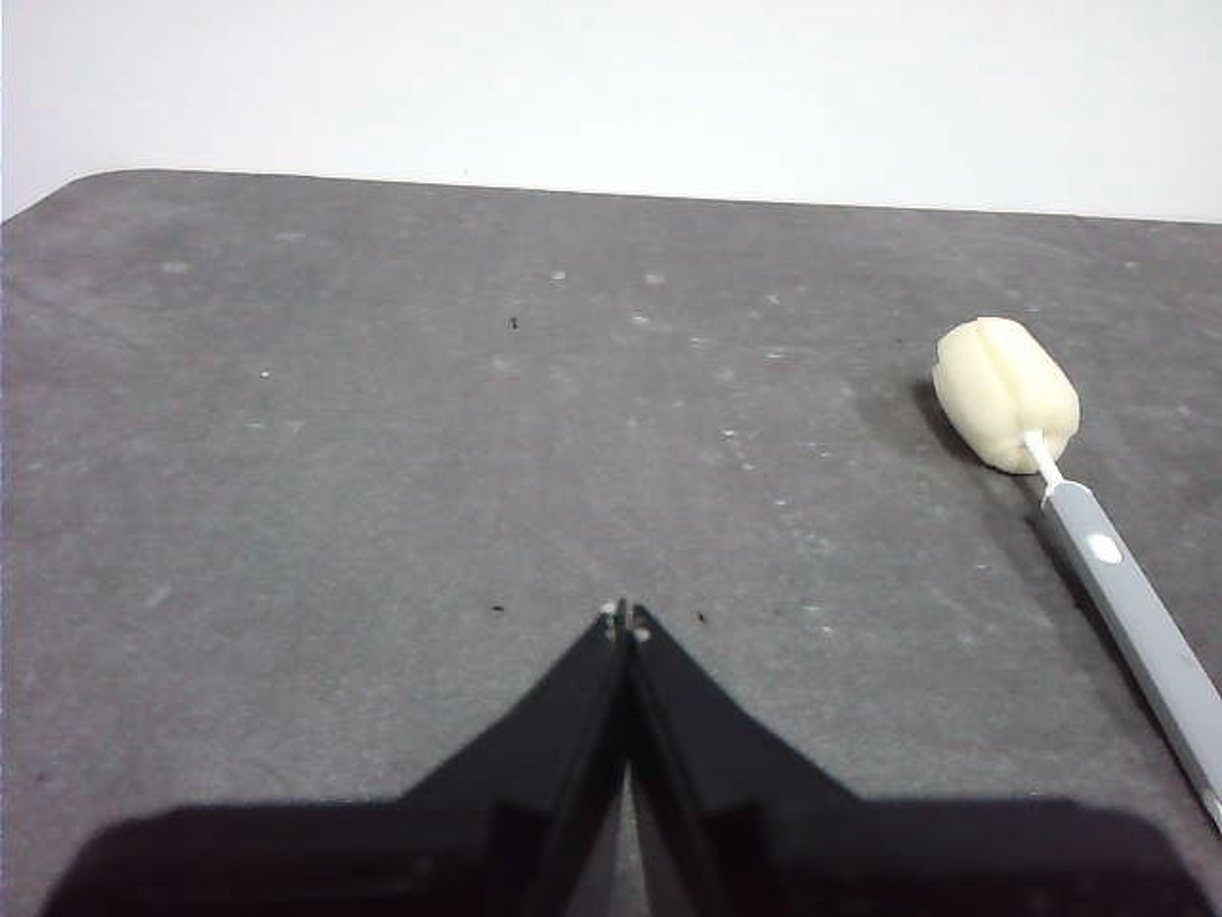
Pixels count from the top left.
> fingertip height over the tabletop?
I'd estimate 11.8 centimetres.
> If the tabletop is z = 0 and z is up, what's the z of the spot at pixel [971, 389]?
Its height is 3.2 centimetres.
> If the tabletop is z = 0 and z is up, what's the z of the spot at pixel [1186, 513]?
It's 0.0 centimetres up.
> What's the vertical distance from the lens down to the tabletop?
It's 21.3 centimetres up.
